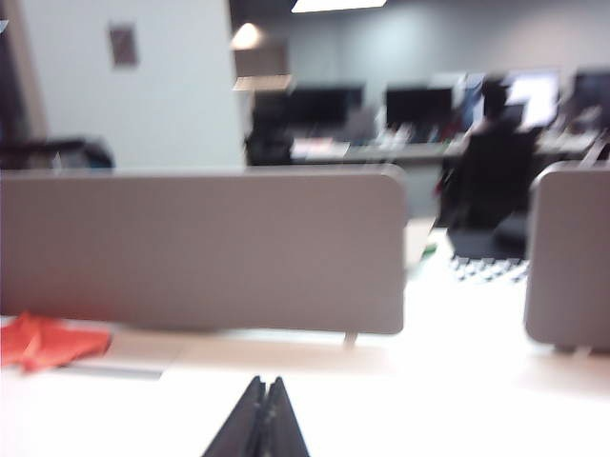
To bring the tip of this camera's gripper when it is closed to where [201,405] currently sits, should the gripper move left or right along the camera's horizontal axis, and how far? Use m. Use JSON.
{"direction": "left", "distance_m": 0.163}

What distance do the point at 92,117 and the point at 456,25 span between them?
10.338 ft

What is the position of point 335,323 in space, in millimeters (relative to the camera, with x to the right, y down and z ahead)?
(48, 180, 809)

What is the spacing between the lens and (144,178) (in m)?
0.763

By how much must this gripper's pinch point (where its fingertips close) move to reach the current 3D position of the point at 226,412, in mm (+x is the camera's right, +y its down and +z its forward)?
(-120, 248, 572)

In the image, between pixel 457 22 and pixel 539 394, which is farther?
pixel 457 22

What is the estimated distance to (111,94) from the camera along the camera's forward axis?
2.417 metres

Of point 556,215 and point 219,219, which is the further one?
point 219,219

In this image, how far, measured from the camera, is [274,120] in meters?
3.765

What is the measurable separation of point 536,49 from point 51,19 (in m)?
3.721

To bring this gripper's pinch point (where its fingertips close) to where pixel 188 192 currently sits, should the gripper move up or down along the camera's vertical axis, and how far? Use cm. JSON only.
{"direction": "up", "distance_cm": 9.7}

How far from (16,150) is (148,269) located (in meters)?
1.412

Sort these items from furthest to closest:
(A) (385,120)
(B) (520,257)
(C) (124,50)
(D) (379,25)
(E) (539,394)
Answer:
(D) (379,25) > (A) (385,120) > (C) (124,50) > (B) (520,257) > (E) (539,394)

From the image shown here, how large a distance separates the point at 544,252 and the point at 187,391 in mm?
628

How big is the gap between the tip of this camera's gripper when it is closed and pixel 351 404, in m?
0.630

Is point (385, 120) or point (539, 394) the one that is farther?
point (385, 120)

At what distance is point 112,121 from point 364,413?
2334 millimetres

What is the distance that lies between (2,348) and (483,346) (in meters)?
0.932

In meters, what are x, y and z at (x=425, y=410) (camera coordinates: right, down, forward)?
(0.173, 0.276, 0.654)

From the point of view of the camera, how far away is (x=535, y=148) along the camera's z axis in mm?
2702

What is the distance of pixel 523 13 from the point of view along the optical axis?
148.60 inches

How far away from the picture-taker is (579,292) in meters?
0.720

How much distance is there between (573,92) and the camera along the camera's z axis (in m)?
3.364

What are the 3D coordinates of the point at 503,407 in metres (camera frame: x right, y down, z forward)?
(0.290, 0.270, 0.653)

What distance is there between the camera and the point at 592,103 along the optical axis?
3.343 metres

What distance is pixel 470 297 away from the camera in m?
1.004

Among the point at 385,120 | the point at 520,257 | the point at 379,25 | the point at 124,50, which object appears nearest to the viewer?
the point at 520,257
